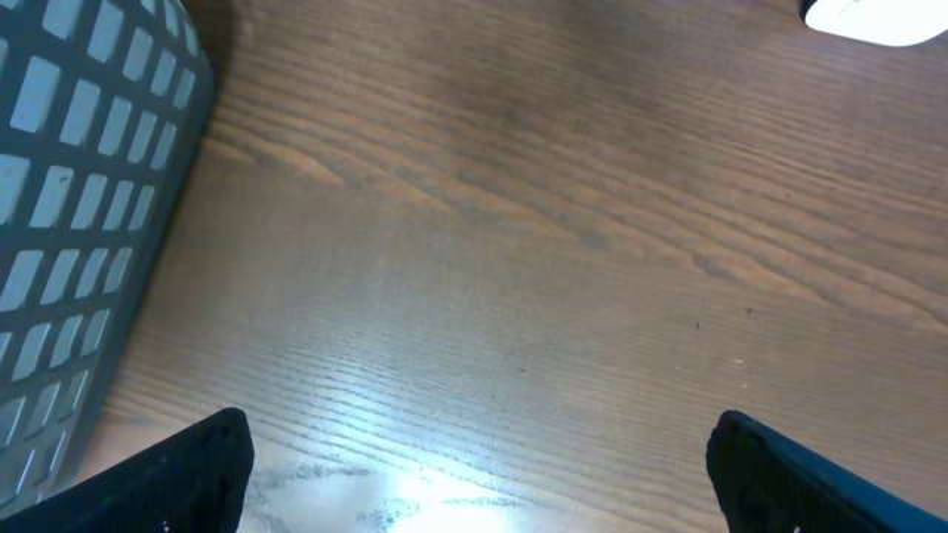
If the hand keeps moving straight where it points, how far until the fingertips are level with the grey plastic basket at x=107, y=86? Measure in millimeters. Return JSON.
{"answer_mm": 146}
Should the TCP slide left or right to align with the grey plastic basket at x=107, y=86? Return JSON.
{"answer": "left"}
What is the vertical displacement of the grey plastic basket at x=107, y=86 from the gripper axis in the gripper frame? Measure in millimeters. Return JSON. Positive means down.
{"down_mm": -52}
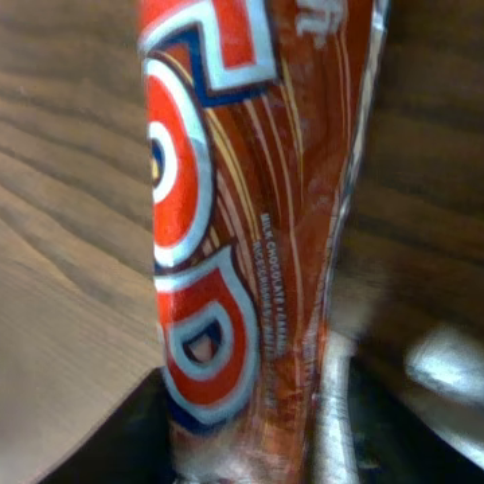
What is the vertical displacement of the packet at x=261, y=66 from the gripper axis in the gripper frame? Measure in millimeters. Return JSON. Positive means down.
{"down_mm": -68}
